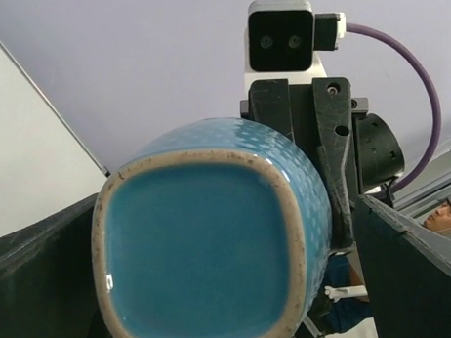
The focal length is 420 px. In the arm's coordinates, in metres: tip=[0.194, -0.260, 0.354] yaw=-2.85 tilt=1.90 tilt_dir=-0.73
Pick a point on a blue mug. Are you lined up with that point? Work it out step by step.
Blue mug: pixel (212, 216)
Going straight down, the gripper lands: left of the picture
Error right in the picture ≈ -0.015 m (measured in the arm's xy plane; from this camera angle, the point appears right of the landing spot)
Error up in the picture ≈ -0.050 m
Picture right, in the arm's axes = (cos(yaw), sin(yaw)) = (cos(-2.85), sin(-2.85)) = (-0.958, -0.287)
Picture up, in the arm's axes = (-sin(yaw), cos(yaw)) = (0.287, -0.958)
Move = error right × picture right + error up × picture up = -0.015 × (-0.958, -0.287) + (-0.050) × (0.287, -0.958) = (0.000, 0.052) m
Target = tip + move = (0.194, -0.260) + (0.000, 0.052) = (0.194, -0.208) m
Length of the move = √(0.000² + 0.052²) = 0.052 m
Lined up (within 0.02 m)? 0.052 ≥ 0.02, so no
